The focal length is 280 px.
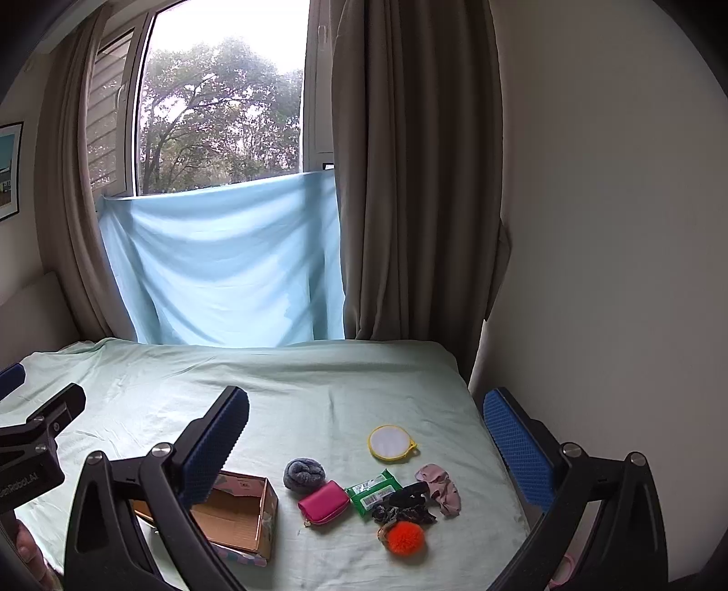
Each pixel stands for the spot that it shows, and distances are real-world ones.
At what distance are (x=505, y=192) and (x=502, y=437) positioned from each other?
2.894 ft

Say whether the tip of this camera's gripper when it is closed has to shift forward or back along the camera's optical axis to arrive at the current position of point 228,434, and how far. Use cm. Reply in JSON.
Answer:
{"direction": "back", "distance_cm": 4.1}

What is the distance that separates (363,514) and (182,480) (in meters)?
0.53

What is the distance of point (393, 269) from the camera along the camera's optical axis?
0.88 metres

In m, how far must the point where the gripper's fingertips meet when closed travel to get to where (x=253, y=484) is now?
0.50

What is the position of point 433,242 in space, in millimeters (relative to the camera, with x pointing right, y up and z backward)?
(217, 210, -869)

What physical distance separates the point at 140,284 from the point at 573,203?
1648 mm

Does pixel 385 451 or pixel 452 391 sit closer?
pixel 385 451

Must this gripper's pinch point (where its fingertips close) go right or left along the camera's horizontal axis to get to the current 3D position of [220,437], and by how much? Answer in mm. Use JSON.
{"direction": "left", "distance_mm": 53}

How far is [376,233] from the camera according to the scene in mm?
800

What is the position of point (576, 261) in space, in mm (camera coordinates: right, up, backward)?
(472, 105, -493)

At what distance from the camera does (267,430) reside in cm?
65.2

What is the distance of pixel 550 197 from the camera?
1.815 ft

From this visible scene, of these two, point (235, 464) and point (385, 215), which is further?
point (385, 215)

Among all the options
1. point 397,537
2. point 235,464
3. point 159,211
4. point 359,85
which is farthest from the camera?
point 159,211

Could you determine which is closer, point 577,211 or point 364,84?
point 577,211

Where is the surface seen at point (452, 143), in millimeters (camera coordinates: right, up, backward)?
(270, 513, -739)

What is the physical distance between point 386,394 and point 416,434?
0.16 metres

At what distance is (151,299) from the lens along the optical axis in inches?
41.99

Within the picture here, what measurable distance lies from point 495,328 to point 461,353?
18.9 cm

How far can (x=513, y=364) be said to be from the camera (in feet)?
2.59

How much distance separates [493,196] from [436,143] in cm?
23.5

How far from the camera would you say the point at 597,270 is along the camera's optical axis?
0.43 m

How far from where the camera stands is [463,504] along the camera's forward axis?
1.513 ft

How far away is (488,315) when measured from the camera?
95.2cm

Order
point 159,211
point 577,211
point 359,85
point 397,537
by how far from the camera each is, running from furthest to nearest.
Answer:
point 159,211 → point 359,85 → point 577,211 → point 397,537

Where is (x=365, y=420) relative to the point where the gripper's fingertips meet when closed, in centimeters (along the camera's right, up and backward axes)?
(-0.1, -25.6, -56.8)
